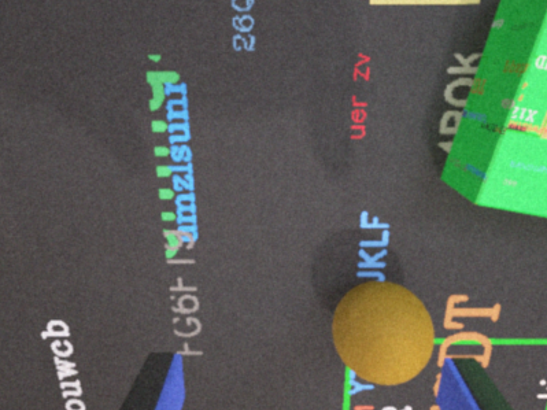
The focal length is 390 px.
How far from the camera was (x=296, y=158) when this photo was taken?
15.6cm

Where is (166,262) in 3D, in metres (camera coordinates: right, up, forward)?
(-0.047, -0.026, 0.174)

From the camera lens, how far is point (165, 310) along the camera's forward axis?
182 mm

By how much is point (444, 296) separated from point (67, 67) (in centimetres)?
18.3

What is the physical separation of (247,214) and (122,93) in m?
0.068

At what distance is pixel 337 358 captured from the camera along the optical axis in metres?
0.190

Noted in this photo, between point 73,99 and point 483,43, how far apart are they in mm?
155

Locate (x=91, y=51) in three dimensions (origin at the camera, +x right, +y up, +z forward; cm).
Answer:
(-6.8, 5.7, 14.4)

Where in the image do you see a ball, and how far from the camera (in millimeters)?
[383, 332], 141 millimeters

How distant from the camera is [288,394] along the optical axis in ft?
0.650

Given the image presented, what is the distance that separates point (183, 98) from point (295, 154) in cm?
4.9

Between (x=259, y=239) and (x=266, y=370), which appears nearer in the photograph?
(x=259, y=239)

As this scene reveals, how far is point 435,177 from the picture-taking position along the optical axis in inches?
6.21

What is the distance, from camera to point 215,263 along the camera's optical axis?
17.3 centimetres

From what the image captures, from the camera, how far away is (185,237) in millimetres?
169

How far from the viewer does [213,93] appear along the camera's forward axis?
0.148m
